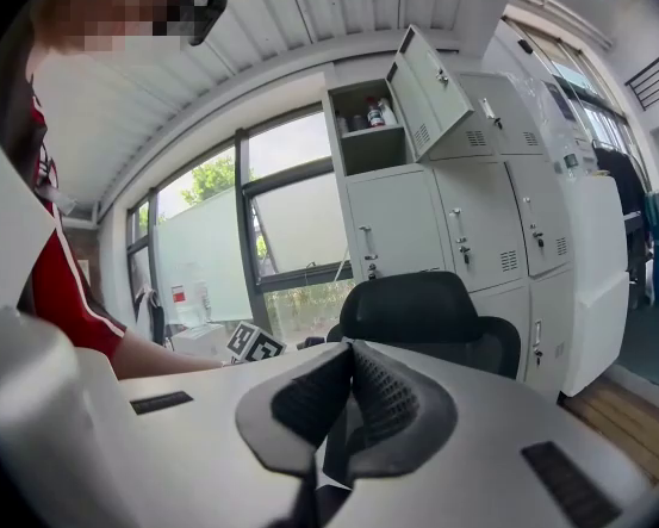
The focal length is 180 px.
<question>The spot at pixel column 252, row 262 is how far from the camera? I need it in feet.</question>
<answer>4.8 feet.</answer>
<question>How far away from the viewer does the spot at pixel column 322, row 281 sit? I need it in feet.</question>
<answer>4.3 feet.</answer>
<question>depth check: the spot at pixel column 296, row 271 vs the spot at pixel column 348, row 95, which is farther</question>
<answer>The spot at pixel column 296, row 271.</answer>
